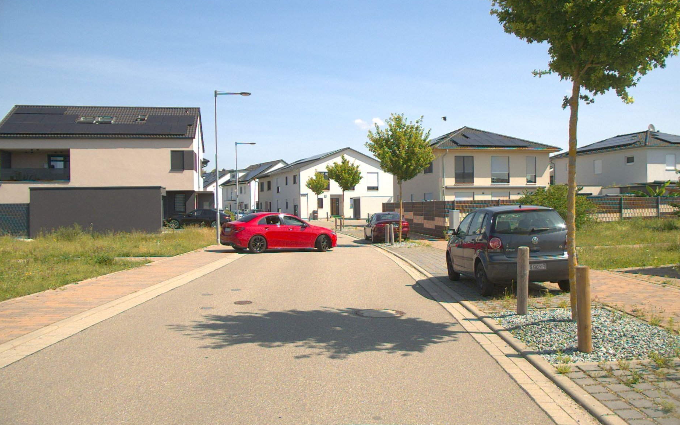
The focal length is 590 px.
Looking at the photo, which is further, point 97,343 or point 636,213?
point 636,213

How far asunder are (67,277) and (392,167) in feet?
53.3

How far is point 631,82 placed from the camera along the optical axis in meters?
7.02

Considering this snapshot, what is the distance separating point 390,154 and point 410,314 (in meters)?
18.9

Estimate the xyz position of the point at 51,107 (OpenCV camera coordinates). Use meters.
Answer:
(-22.45, -7.76, 45.95)

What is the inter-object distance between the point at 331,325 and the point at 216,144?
19587mm

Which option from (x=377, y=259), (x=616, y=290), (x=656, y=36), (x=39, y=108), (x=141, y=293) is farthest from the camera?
(x=39, y=108)

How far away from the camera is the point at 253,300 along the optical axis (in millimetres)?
9721

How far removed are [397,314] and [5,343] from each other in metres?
4.92

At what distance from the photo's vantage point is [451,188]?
46.2 m

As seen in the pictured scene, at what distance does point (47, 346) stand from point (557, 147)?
4722 cm

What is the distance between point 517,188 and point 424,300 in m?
40.3

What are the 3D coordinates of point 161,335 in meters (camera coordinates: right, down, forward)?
(-2.12, 1.40, 7.04)

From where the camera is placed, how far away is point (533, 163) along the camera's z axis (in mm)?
48320

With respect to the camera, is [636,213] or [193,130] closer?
[636,213]

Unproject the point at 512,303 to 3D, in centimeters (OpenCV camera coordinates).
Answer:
(260, 131, 882)

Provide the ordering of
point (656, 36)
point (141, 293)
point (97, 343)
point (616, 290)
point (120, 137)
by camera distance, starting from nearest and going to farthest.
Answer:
point (656, 36), point (97, 343), point (616, 290), point (141, 293), point (120, 137)

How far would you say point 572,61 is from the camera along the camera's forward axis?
6.98m

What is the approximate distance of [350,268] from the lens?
50.8 feet

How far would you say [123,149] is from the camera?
42.3 metres

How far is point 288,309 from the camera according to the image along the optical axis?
8848 millimetres

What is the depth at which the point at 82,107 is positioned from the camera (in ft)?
152

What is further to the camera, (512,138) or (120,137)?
(512,138)
